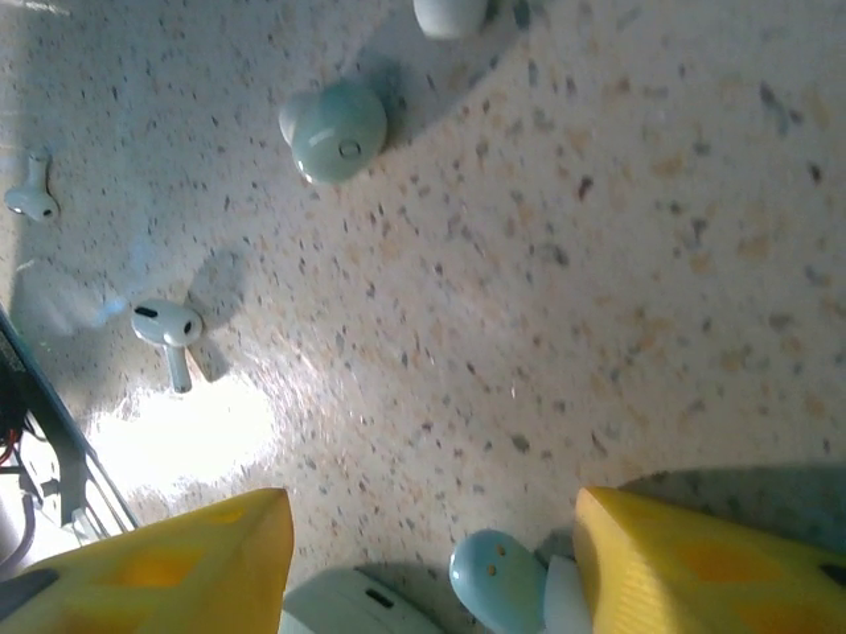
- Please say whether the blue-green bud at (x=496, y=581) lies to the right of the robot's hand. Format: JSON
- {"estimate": true}
